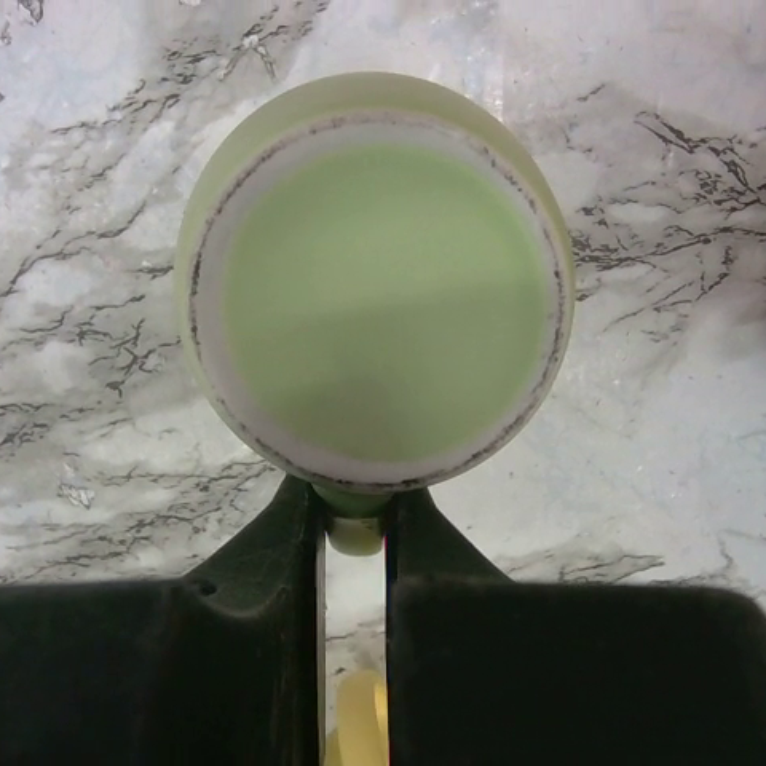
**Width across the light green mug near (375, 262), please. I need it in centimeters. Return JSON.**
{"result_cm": 5.9}

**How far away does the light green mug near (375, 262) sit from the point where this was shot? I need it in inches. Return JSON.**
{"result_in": 3.6}

